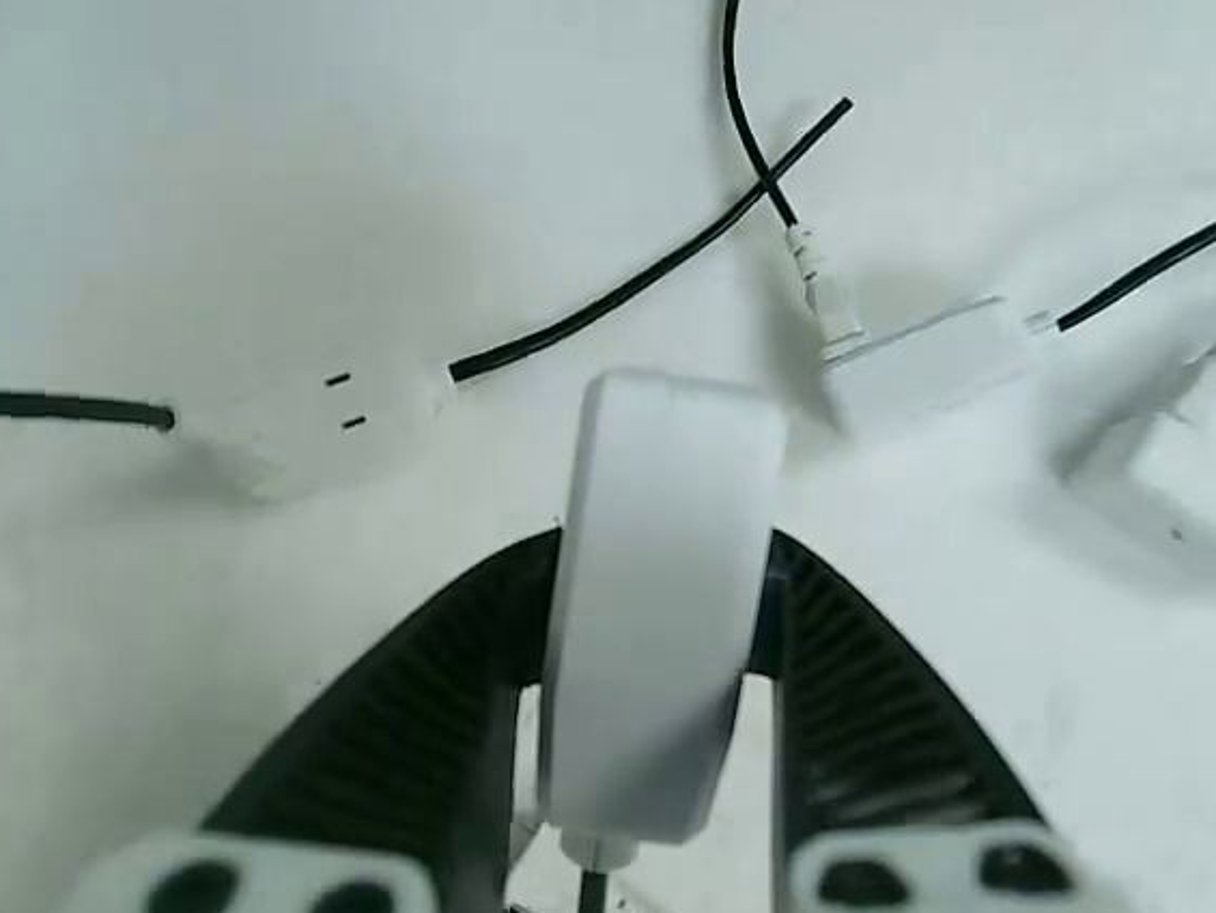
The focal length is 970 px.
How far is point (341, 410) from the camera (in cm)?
23.8
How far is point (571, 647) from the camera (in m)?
0.115
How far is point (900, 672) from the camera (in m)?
0.103
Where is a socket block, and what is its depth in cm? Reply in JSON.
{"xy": [319, 425], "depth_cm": 23.7}
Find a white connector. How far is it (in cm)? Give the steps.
Pixel: (655, 614)
Edges: (552, 609), (752, 640)
Apparent size = √((752 − 552)² + (640 − 609)²) = 202 px
Physical size ≈ 2.4 cm
Distance from the camera = focal length × physical size ÷ apparent size = 970 × 2.4 ÷ 202 = 11.5 cm
